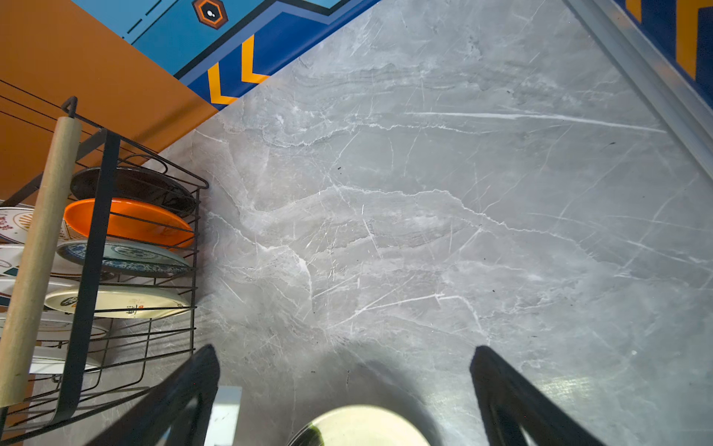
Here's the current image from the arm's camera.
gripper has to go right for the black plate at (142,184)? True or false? false
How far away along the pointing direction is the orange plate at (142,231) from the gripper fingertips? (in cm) around 24.4 cm
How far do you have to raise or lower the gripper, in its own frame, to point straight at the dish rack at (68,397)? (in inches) 6.0 in down
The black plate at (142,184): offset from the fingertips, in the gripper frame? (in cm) 28.2 cm left, 3.3 cm down and 27.0 cm forward
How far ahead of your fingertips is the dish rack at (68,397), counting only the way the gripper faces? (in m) around 0.074 m
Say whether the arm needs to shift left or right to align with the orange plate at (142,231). left
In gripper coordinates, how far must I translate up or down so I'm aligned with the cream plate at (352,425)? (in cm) 20.1 cm down
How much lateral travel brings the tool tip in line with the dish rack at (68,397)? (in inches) 9.9 in left
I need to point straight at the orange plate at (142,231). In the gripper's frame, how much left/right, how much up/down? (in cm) 28.3 cm left and 8.7 cm down
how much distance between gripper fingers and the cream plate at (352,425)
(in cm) around 21.5 cm
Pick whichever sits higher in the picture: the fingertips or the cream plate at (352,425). the fingertips
